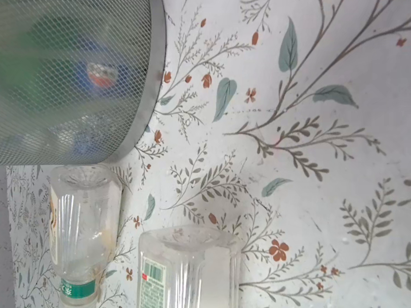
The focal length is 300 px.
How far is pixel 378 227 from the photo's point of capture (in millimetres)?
144

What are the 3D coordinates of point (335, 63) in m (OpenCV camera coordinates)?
(0.076, -0.049, 0.168)

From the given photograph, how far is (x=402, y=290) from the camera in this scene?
5.27 inches

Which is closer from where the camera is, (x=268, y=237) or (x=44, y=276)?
(x=268, y=237)

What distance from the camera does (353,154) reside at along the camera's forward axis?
0.157 m

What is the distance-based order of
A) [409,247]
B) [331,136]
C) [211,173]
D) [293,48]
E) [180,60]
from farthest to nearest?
[180,60]
[211,173]
[293,48]
[331,136]
[409,247]

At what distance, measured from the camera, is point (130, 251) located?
1.046 feet

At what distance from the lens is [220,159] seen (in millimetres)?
230

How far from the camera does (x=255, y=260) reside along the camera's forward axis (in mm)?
200

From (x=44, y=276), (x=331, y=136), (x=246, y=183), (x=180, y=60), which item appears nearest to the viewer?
(x=331, y=136)

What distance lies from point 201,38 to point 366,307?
21.9 centimetres

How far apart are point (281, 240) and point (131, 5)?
226 mm

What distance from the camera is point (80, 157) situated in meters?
0.305

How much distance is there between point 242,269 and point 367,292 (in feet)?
0.283

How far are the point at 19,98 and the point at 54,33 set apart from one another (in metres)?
0.051

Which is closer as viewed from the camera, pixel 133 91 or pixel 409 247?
pixel 409 247

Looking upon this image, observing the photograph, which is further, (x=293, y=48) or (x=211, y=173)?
(x=211, y=173)

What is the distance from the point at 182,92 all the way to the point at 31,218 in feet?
1.513

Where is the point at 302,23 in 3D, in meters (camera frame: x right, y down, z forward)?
(0.062, -0.077, 0.186)

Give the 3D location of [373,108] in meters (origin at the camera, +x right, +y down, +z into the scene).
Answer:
(0.090, -0.022, 0.151)

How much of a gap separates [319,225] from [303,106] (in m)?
0.068

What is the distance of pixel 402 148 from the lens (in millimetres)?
140

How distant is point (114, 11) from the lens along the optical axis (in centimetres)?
26.1
